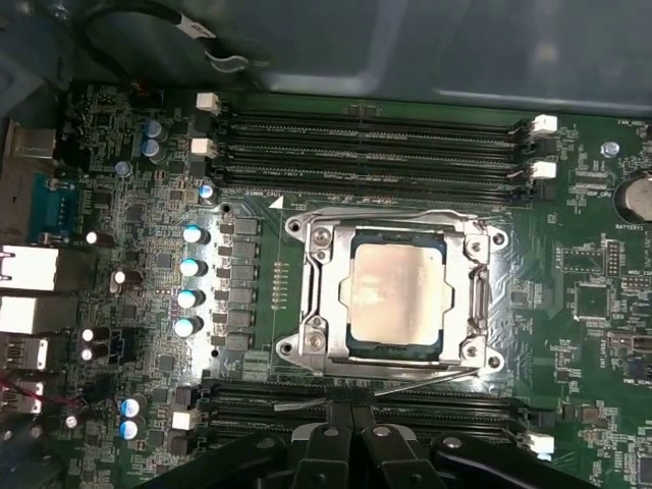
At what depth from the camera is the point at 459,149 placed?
0.191 meters

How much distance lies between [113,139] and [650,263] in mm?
264

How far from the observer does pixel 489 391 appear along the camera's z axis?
18.5 centimetres

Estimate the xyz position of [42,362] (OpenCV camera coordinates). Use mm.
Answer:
(-120, 48, 169)

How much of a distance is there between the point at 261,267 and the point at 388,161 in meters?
0.078

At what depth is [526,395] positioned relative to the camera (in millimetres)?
185

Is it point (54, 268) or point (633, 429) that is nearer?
point (54, 268)

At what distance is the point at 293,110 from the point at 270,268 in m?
0.077

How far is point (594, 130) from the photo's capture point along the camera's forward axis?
0.638ft

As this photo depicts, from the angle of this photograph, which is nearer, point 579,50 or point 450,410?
point 579,50

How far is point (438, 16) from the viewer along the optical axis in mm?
137

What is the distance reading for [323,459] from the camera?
0.097 meters

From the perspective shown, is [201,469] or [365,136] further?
[365,136]

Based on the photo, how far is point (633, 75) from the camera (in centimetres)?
16.3

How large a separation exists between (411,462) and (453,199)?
126 millimetres

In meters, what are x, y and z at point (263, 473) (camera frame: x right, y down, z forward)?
(-0.016, 0.056, 0.100)

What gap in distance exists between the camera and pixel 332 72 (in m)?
0.184

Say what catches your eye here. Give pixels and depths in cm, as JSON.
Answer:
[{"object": "green motherboard", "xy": [591, 245], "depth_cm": 19.0}, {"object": "cpu", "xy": [395, 296], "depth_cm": 18.0}]
